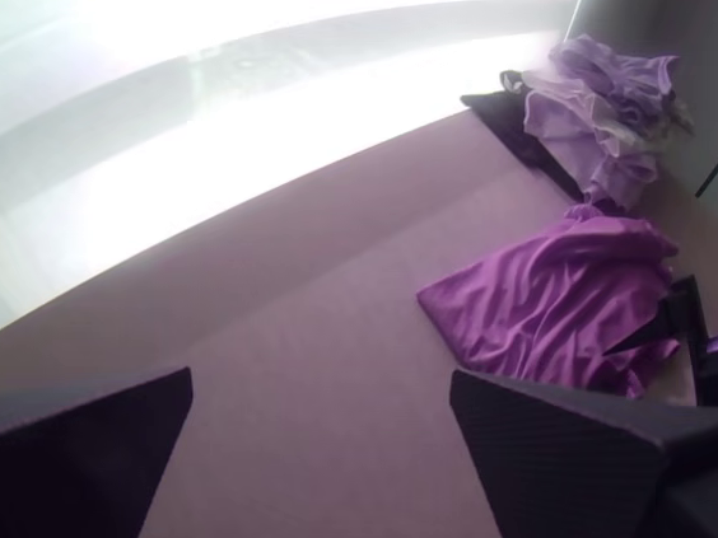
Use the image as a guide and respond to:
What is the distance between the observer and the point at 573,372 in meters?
0.356

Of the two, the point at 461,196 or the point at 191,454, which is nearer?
the point at 191,454

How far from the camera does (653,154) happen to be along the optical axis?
51.8cm

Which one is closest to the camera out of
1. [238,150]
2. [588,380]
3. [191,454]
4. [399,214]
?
[191,454]

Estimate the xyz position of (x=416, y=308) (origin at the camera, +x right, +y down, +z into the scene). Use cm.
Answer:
(5.6, 3.8, 42.0)

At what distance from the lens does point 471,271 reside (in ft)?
1.423

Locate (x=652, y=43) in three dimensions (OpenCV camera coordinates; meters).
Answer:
(0.814, -0.602, 0.879)

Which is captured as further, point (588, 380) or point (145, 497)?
point (588, 380)

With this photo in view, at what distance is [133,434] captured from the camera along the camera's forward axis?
7.3cm

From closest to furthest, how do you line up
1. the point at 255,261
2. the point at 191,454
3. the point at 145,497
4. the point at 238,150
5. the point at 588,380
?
the point at 145,497 → the point at 191,454 → the point at 588,380 → the point at 255,261 → the point at 238,150

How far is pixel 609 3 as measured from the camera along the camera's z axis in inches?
33.25

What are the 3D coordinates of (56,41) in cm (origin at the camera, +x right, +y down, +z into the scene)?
(-28.4, -22.2, 30.5)

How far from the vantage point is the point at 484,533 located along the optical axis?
301 mm

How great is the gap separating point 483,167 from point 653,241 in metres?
0.247

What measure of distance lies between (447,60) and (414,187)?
0.362 metres

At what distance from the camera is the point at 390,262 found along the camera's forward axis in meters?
0.447

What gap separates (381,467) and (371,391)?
0.067 meters

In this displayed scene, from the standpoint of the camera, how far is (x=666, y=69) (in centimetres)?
57.7

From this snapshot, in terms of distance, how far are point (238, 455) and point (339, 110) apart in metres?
0.482

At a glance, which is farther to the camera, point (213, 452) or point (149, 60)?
point (149, 60)

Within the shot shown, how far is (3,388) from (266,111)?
464mm

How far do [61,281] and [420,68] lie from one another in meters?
0.655

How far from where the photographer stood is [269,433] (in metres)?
0.330
